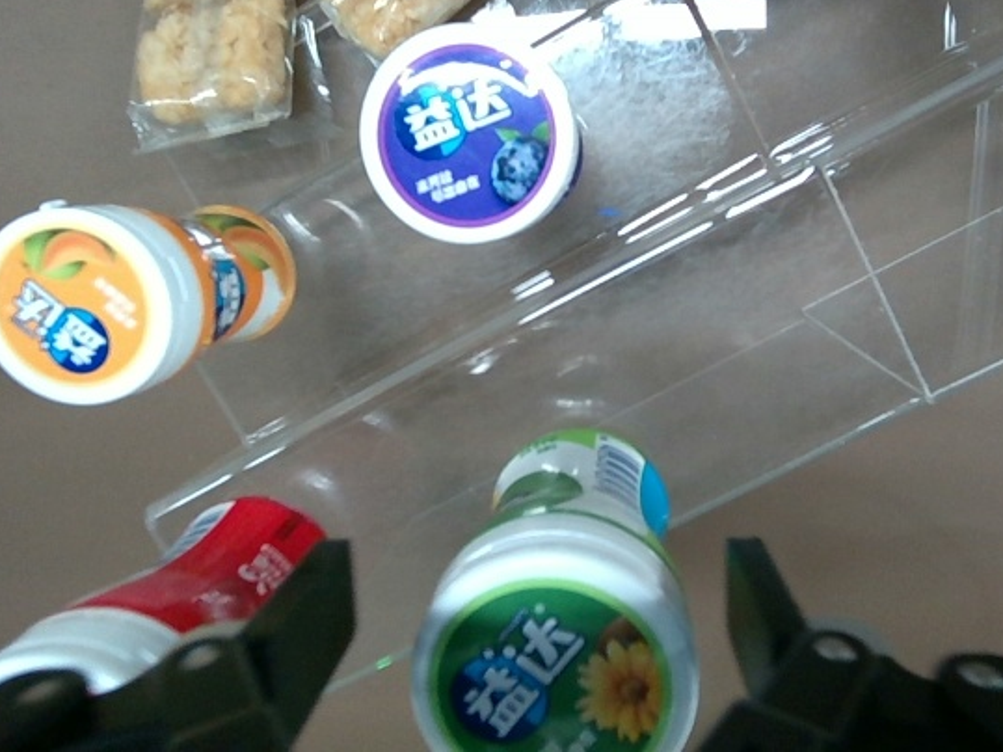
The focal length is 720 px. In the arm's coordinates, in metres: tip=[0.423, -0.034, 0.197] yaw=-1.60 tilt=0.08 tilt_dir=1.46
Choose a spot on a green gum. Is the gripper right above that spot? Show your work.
Green gum: at (555, 643)
Where the gripper would land: (545, 552)
Error right in the image ≈ 0.005 m
Error up in the image ≈ -0.005 m
Image right, in the arm's axes = (cos(yaw), sin(yaw)) = (cos(-1.60), sin(-1.60)) = (-0.029, -1.000)
Image up, in the arm's axes = (-sin(yaw), cos(yaw)) = (1.000, -0.029)
Move = error right · image right + error up · image up = 0.005 · (-0.029, -1.000) + (-0.005) · (1.000, -0.029) = (-0.005, -0.005) m
Target = tip + move = (0.423, -0.034) + (-0.005, -0.005) = (0.418, -0.039) m
Length of the move = √((-0.005)² + (-0.005)²) = 0.007 m
Lined up (within 0.02 m)? 0.007 < 0.02, so yes
